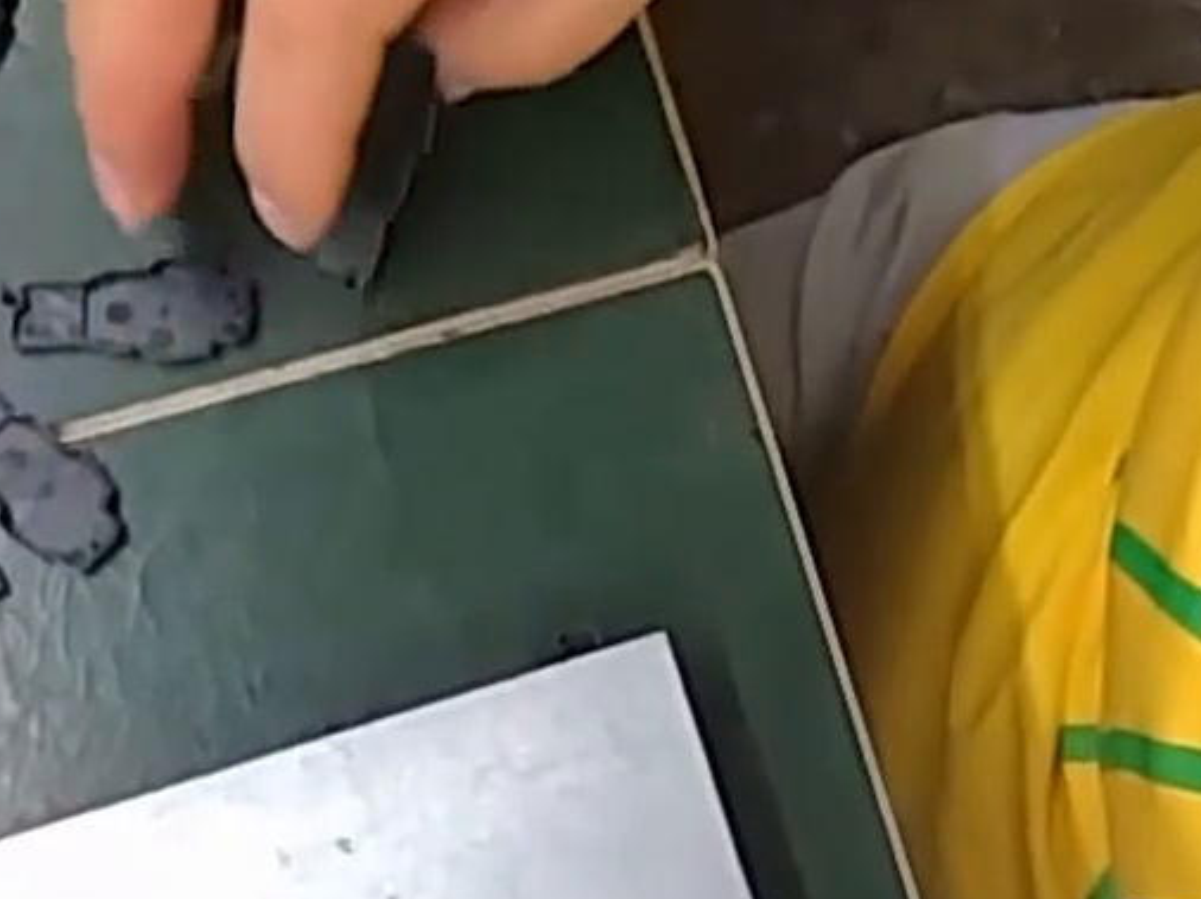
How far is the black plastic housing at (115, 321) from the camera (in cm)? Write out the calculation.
Edge pixels: (10, 313), (259, 313)
Physical span ≈ 4.0 cm
Span in the image = 259 - 10 = 249 px
Focal length ≈ 1810 px
Distance = focal length * physical span / span in the image = 1810 * 4.0 / 249 = 29.1 cm
